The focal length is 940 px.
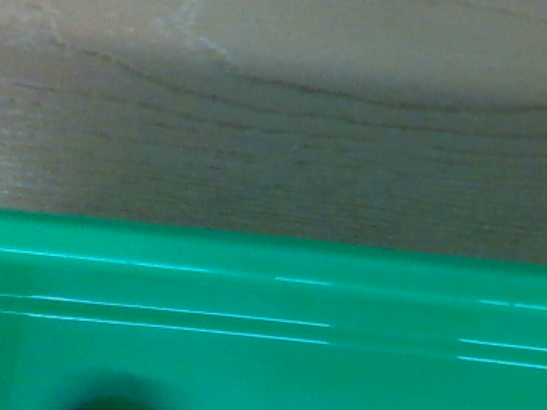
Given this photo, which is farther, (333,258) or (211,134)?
(211,134)

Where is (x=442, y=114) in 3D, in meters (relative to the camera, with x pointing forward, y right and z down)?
(0.362, 0.066, -0.035)

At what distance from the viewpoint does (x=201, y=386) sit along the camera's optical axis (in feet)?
1.18

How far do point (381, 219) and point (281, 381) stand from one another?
73 millimetres

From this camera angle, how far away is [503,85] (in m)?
0.36

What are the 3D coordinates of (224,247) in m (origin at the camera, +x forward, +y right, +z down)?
(0.237, -0.012, 0.011)

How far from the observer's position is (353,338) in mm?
356

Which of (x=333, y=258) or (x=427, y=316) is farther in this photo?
(x=427, y=316)

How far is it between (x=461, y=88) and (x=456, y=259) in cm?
14.4

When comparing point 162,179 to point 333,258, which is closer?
point 333,258

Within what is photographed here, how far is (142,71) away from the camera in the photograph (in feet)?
1.23

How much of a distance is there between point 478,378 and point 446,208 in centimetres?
6.6

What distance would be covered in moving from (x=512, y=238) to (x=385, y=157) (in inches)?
2.28

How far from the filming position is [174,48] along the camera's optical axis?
14.69 inches

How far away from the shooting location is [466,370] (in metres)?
0.35

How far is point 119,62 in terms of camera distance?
0.38 meters

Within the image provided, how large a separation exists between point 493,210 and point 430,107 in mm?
47

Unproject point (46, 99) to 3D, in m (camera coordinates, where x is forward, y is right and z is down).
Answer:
(0.377, -0.087, -0.041)

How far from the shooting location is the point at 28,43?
37.9cm

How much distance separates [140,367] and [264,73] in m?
0.12

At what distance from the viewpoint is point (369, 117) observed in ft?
1.20
